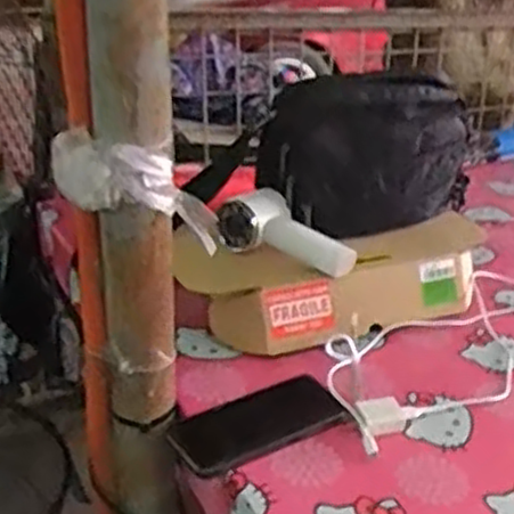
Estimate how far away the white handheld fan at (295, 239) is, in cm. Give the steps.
Opposite edges: (215, 214), (356, 252)
Physical span ≈ 16.2 cm
Span in the image = √((356 − 215)² + (252 − 214)²) = 146 px
Focal length ≈ 830 px
Distance from the camera = focal length × physical span / span in the image = 830 × 16.2 / 146 = 92.1 cm
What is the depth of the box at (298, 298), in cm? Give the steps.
Opposite edges: (176, 294), (471, 280)
Physical span ≈ 34.0 cm
Span in the image = √((471 − 176)² + (294 − 280)²) = 295 px
Distance from the camera = focal length × physical span / span in the image = 830 × 34.0 / 295 = 95.7 cm
